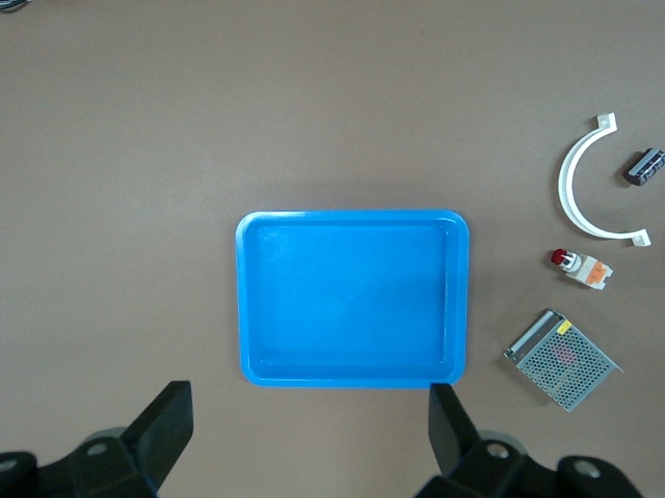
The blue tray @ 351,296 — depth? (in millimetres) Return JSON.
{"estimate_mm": 610}
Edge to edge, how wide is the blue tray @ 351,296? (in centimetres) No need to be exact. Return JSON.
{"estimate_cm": 33}
